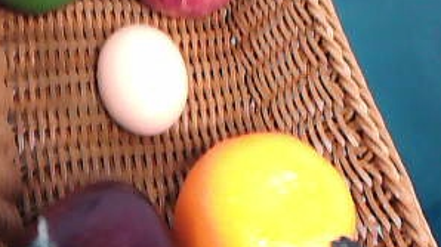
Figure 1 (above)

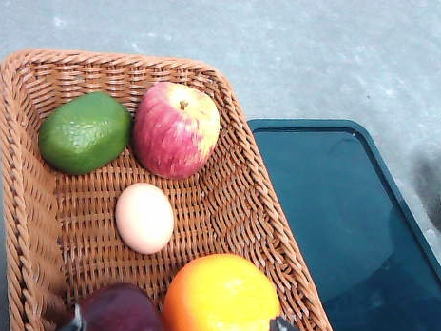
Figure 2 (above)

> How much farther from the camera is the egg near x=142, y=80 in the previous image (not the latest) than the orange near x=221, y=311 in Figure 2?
4.7 cm
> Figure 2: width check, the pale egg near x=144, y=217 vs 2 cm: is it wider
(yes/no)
yes
